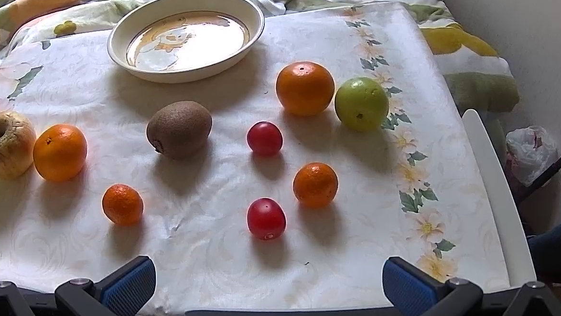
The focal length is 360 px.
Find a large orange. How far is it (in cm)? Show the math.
Position in the image: (305, 87)
Edge pixels: (276, 90), (334, 86)
Size in pixels = sqrt((334 - 276)**2 + (90 - 86)**2) = 58 px
Actual size ~ 5.7 cm
Depth = focal length * actual size / size in pixels = 360 * 5.7 / 58 = 35.4 cm
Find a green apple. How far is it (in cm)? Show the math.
Position in the image: (361, 97)
Edge pixels: (334, 104), (388, 104)
Size in pixels = 388 - 334 = 54 px
Actual size ~ 5.1 cm
Depth = focal length * actual size / size in pixels = 360 * 5.1 / 54 = 34.0 cm
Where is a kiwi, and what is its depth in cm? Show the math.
Position in the image: (180, 128)
Edge pixels: (154, 148), (206, 109)
Size in pixels = sqrt((206 - 154)**2 + (148 - 109)**2) = 65 px
Actual size ~ 5.9 cm
Depth = focal length * actual size / size in pixels = 360 * 5.9 / 65 = 32.7 cm
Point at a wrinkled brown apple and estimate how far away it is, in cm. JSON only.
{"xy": [5, 141], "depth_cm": 27.6}
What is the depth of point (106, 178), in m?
0.31
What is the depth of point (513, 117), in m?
0.80
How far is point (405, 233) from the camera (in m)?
0.28
